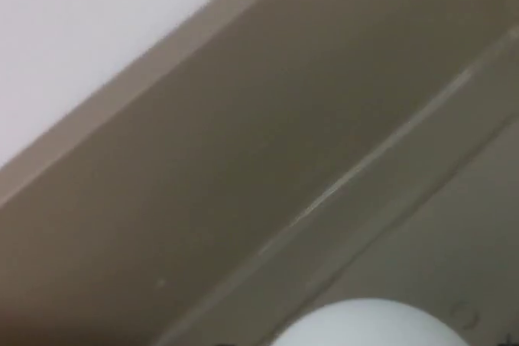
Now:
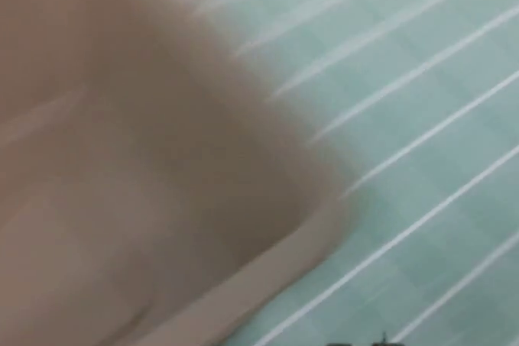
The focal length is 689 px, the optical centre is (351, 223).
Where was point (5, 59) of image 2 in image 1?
[426, 77]
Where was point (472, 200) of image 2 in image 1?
out of view
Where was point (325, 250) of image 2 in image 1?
out of view
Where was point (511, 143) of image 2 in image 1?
out of view
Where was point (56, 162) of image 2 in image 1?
[495, 175]
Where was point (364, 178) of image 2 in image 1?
out of view
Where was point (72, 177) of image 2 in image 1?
out of view
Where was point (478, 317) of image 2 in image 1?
out of view
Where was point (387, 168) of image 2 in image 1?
out of view
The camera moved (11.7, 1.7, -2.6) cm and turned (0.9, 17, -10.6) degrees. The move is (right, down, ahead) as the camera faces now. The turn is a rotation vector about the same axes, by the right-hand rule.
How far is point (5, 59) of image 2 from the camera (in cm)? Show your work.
Same point in image 1: (426, 77)
Lens distortion: small
Corrected for the turn = (426, 77) rotated by (-0.9, -17, 10.6) degrees = (246, 85)
Parallax in x = 246 - 5 = 241 px
Pixels from centre = 246 - 351 = -105 px
Depth = (focal length × move right - pixels from centre × move ahead) / parallax = (689 × 11.7 - (-105) × (-2.6)) / 241 = (8061.3 - 273) / 241 = 7788.3 / 241 = 32.3 cm
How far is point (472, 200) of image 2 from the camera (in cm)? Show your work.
Same point in image 1: out of view, so can't triangulate
Depth by eye ≈ 34.4 cm
